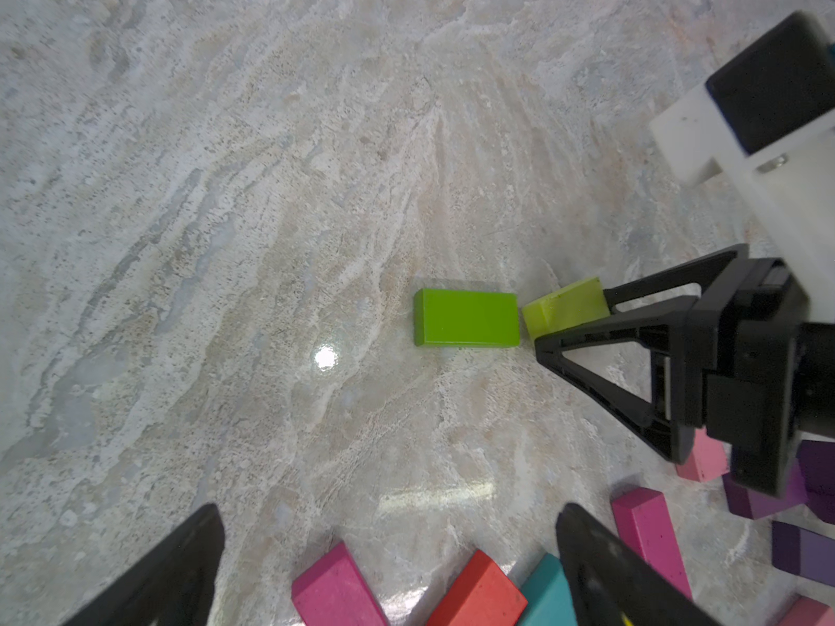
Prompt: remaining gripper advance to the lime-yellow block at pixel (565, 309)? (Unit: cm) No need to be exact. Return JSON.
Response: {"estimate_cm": 13}

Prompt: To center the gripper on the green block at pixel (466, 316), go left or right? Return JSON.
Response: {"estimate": "right"}

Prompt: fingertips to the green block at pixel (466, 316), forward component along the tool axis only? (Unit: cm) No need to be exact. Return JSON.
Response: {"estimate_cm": 11}

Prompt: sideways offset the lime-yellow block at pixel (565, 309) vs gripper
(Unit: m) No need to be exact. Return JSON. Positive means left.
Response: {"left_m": -0.10}

